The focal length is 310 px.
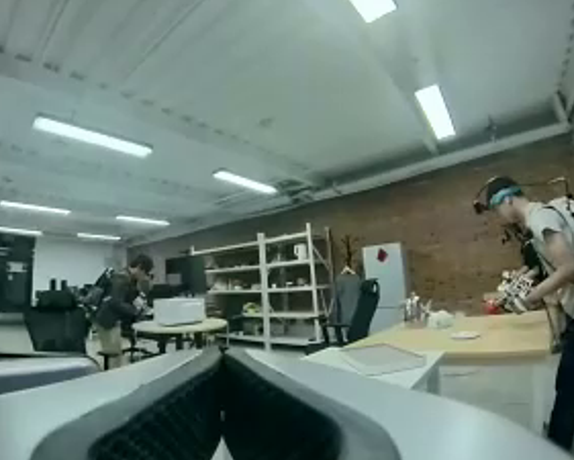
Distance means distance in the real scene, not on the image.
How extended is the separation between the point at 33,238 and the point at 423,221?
776.7 cm

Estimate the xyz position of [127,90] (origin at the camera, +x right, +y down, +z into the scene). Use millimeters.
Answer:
(-1410, -1255, 2363)

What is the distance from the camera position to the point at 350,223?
513.5 cm

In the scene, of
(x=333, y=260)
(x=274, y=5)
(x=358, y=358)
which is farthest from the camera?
(x=333, y=260)

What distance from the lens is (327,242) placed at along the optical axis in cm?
528.6

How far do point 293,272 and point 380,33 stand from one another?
13.221 ft

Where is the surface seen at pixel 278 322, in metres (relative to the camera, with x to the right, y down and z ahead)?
(-0.122, 1.663, 5.552)

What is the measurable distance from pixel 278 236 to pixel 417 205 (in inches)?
100.69

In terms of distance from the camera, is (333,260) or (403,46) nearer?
(403,46)

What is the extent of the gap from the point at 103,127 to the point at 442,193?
4.54m

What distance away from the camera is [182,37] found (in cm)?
188.9

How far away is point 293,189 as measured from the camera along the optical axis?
529.4 cm

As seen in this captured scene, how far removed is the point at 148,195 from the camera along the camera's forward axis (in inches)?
208.52

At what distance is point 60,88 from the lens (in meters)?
1.92

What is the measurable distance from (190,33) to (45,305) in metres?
2.36

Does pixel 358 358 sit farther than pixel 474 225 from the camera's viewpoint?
No

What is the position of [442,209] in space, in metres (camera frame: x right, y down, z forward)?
(2.234, -0.263, 4.346)

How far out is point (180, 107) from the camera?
2.78 meters

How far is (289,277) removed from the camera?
17.873 feet

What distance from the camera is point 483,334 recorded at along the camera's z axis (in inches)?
62.04

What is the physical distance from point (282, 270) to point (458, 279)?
109.67 inches

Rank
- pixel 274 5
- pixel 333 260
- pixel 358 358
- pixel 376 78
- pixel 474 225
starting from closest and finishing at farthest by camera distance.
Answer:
1. pixel 358 358
2. pixel 274 5
3. pixel 376 78
4. pixel 474 225
5. pixel 333 260

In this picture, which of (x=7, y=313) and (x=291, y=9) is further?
(x=7, y=313)
